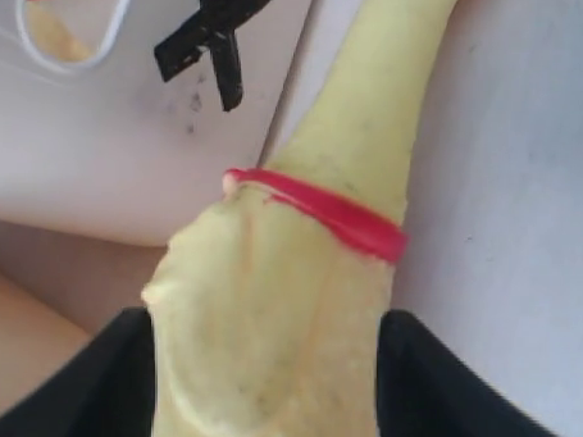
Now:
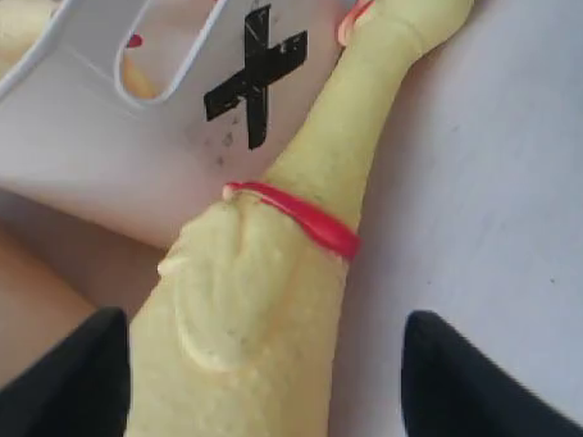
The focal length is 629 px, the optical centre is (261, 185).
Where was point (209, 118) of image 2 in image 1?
[166, 78]
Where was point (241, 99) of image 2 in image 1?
[203, 50]
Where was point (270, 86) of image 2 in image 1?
[238, 30]
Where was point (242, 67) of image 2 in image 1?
[198, 8]
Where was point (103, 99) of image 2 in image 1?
[10, 66]
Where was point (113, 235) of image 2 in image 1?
[87, 241]
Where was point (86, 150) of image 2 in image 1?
[5, 139]
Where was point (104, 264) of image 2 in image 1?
[82, 277]
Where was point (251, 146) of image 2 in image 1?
[227, 108]
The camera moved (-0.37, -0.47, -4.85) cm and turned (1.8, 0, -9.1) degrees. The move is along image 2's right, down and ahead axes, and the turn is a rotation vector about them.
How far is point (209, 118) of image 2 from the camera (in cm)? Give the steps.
Match in image 1: (166, 78)
Lens distortion: small
Without the rotation = (166, 78) rotated by (-1.8, 0, 9.1) degrees = (183, 85)
Shift in y = 85 - 118 = -33 px
Pixels from centre = 85 - 185 = -100 px
Depth = (focal length × move down - pixels from centre × move ahead) / shift = (629 × (-0.47) - (-100) × (-4.85)) / (-33) = (-295.63 - 485) / (-33) = -780.63 / (-33) = 23.7 cm
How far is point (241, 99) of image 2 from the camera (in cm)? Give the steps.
Match in image 1: (203, 50)
Lens distortion: small
Without the rotation = (203, 50) rotated by (-1.8, 0, 9.1) degrees = (224, 63)
Shift in y = 63 - 99 = -36 px
Pixels from centre = 63 - 185 = -122 px
Depth = (focal length × move down - pixels from centre × move ahead) / shift = (629 × (-0.47) - (-122) × (-4.85)) / (-36) = (-295.63 - 591.7) / (-36) = -887.33 / (-36) = 24.6 cm
